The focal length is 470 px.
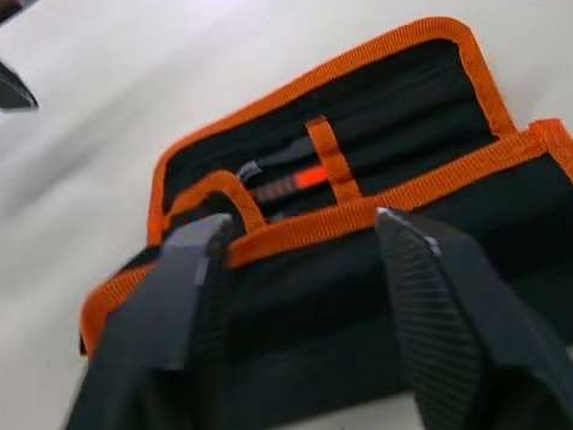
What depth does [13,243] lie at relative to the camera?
0.894 feet

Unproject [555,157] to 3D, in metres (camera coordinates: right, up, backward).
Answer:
(0.088, 0.019, -0.156)

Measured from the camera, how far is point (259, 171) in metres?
0.210

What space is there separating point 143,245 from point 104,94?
0.552 feet

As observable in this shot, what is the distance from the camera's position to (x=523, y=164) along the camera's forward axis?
159 mm

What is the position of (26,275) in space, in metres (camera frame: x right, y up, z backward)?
(-0.144, -0.034, -0.252)

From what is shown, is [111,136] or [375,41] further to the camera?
[111,136]

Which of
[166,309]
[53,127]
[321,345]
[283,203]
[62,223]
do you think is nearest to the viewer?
[166,309]

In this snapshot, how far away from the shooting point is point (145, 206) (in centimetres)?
25.4

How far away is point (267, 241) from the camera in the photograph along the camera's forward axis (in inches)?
6.88

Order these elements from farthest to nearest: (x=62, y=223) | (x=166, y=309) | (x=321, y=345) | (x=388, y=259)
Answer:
(x=62, y=223)
(x=321, y=345)
(x=388, y=259)
(x=166, y=309)

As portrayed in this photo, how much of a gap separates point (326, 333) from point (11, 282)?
0.631ft

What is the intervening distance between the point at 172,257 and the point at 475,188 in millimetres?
119

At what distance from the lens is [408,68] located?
20.7cm

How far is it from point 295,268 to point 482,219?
64 mm

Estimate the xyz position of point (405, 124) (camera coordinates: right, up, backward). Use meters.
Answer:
(0.049, 0.038, -0.196)

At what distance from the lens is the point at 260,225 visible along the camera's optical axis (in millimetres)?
186

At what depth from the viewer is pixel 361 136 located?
0.199 meters

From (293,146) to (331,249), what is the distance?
62mm

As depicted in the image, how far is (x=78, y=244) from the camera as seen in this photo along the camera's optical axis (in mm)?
254

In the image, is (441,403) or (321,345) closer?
(441,403)

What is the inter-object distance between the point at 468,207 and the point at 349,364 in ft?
0.210

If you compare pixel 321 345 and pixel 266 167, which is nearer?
pixel 321 345
